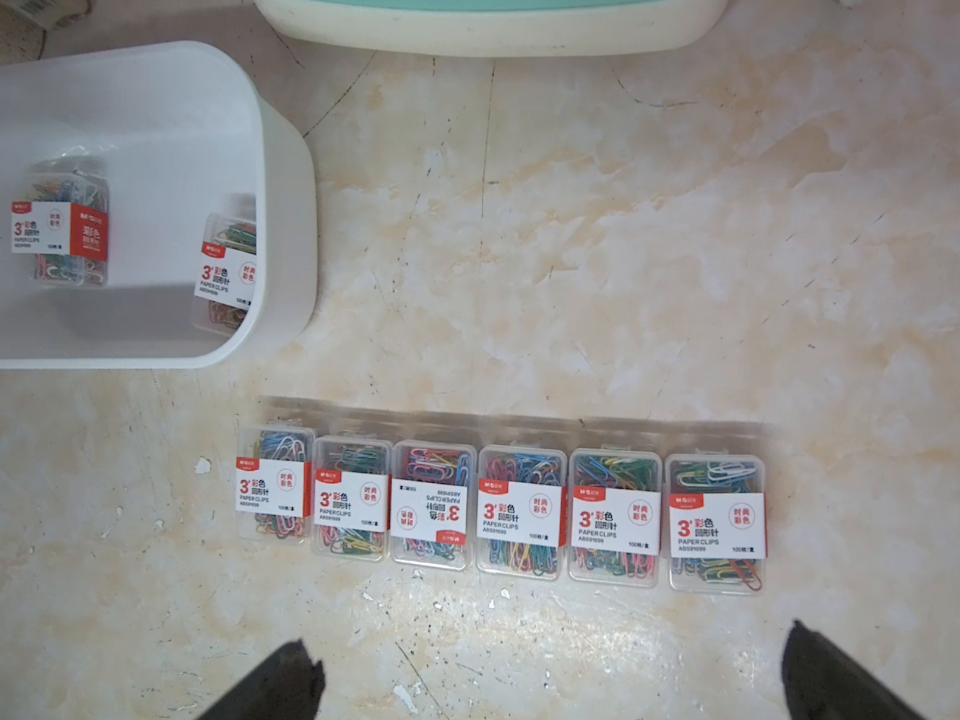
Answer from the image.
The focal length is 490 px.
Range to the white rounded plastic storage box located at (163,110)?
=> 0.311 m.
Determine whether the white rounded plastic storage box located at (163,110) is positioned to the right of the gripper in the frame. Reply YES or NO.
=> NO.
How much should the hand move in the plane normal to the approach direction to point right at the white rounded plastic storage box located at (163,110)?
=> Left by 0.251 m; up by 0.099 m.
